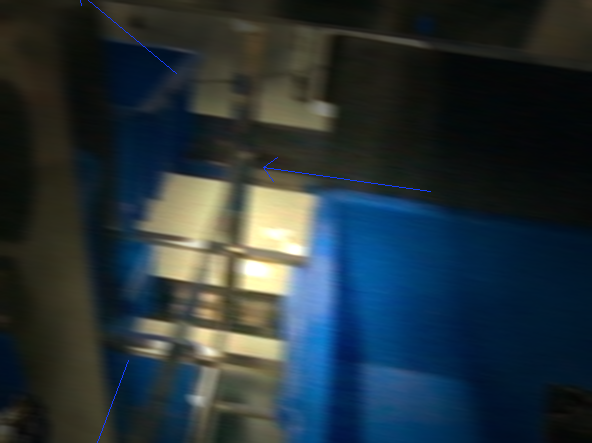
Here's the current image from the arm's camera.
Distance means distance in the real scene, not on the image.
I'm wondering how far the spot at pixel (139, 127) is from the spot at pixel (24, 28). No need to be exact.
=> 22 inches
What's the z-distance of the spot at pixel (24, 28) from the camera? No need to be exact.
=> 6 inches
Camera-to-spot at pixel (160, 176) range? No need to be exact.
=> 33 inches
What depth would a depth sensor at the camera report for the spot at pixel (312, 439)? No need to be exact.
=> 11 inches
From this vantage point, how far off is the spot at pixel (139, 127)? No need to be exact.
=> 27 inches
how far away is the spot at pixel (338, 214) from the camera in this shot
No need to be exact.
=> 19 inches
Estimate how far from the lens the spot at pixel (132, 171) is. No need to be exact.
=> 28 inches
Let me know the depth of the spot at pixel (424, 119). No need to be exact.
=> 18 inches
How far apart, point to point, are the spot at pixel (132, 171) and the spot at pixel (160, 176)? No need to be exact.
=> 5 inches
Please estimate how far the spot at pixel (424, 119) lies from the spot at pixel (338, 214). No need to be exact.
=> 4 inches
